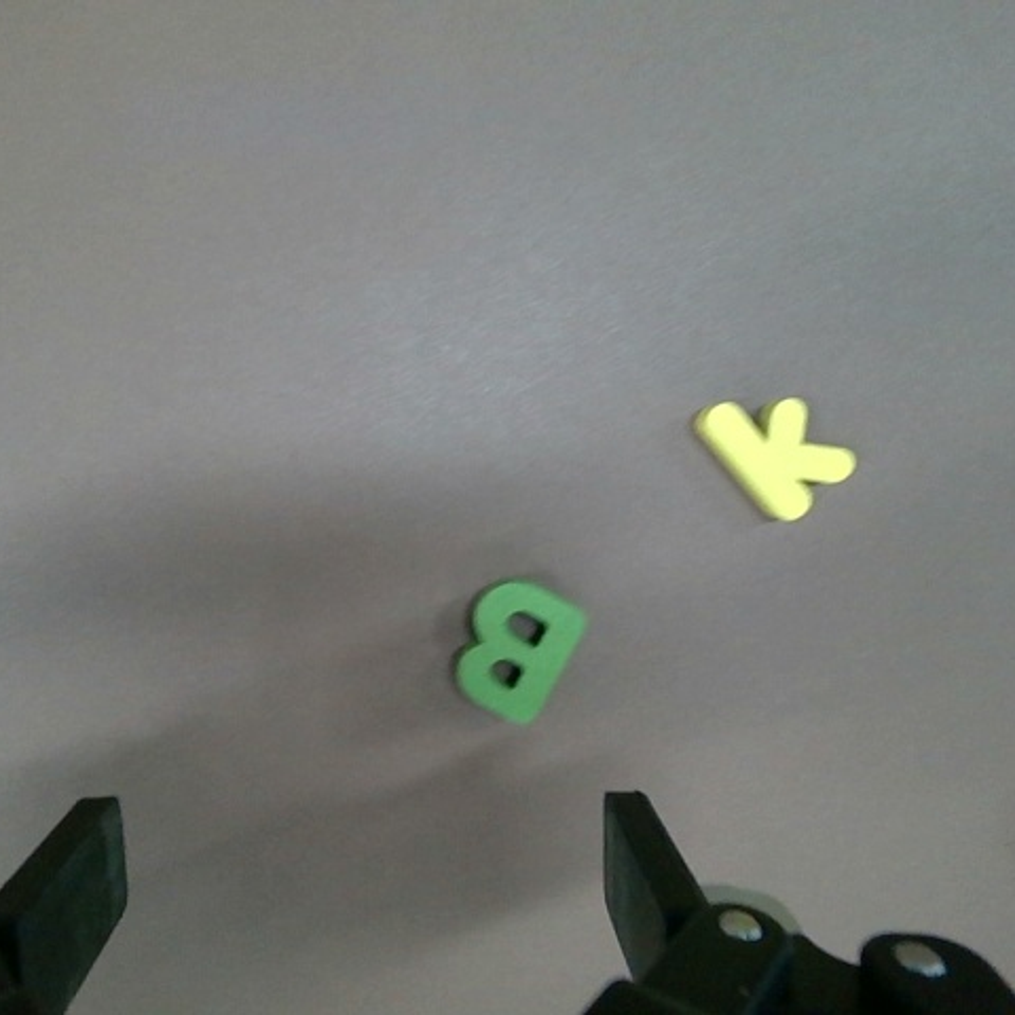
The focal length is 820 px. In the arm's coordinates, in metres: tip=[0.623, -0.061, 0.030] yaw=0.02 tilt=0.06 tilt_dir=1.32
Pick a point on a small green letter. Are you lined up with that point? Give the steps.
Small green letter: at (510, 667)
Going straight down, the gripper lands at: (370, 747)
Offset right in the picture ≈ 0.033 m
Offset up in the picture ≈ 0.020 m
Picture right, in the arm's axes = (cos(yaw), sin(yaw)) = (cos(0.02), sin(0.02)) = (1.000, 0.020)
Picture up, in the arm's axes = (-sin(yaw), cos(yaw)) = (-0.020, 1.000)
Move = offset right × picture right + offset up × picture up = 0.033 × (1.000, 0.020) + 0.020 × (-0.020, 1.000) = (0.033, 0.021) m
Target = tip + move = (0.623, -0.061) + (0.033, 0.021) = (0.656, -0.040) m
Length of the move = √(0.033² + 0.021²) = 0.039 m
Lined up (within 0.02 m)? 0.039 ≥ 0.02, so no
